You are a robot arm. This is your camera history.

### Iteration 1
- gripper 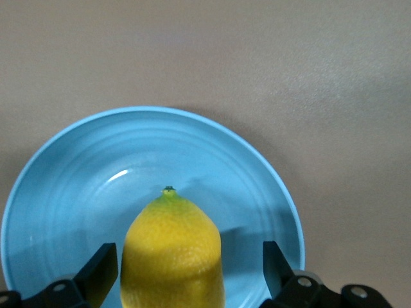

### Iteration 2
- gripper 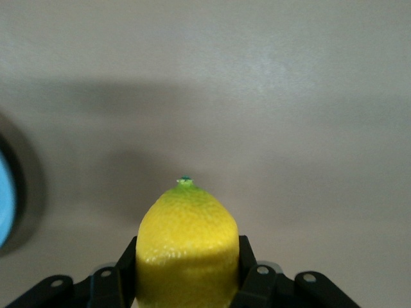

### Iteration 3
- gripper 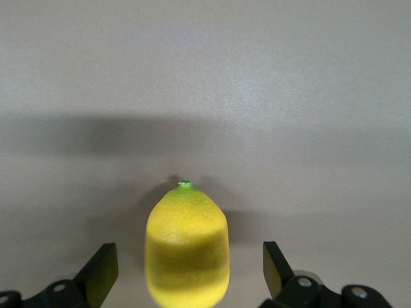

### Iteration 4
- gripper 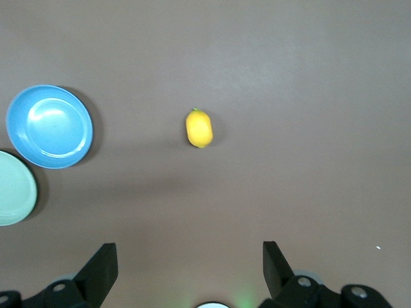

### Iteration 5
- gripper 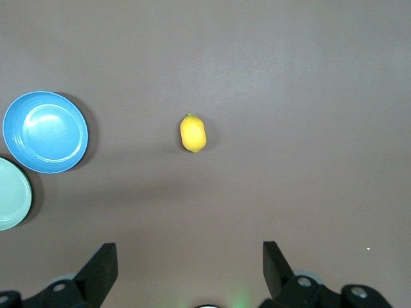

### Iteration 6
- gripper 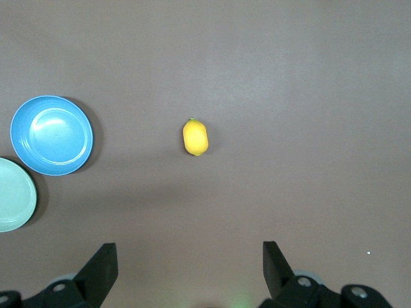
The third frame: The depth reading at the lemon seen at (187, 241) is 14.2 centimeters.
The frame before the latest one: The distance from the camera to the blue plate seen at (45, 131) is 60.4 centimeters.
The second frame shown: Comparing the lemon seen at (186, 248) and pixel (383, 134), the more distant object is pixel (383, 134).
